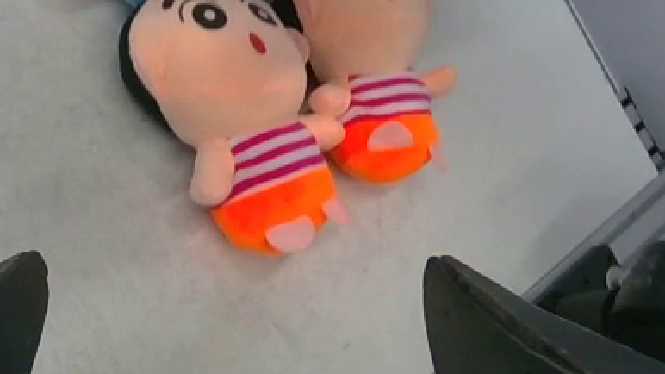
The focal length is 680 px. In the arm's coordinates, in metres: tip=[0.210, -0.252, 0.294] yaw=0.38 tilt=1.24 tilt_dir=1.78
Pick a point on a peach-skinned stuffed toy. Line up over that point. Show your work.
Peach-skinned stuffed toy: at (212, 62)
Where the gripper would land: (38, 354)
Error right in the picture ≈ 0.064 m
Error up in the picture ≈ 0.157 m
Picture right, in the arm's axes = (cos(yaw), sin(yaw)) = (cos(0.38), sin(0.38)) = (0.929, 0.371)
Picture up, in the arm's axes = (-sin(yaw), cos(yaw)) = (-0.371, 0.929)
Move = error right * picture right + error up * picture up = 0.064 * (0.929, 0.371) + 0.157 * (-0.371, 0.929) = (0.001, 0.170) m
Target = tip + move = (0.210, -0.252) + (0.001, 0.170) = (0.211, -0.082) m
Distance to move = sqrt(0.001^2 + 0.170^2) = 0.170 m
Lined up to begin with (within 0.02 m)? 0.170 >= 0.02, so no
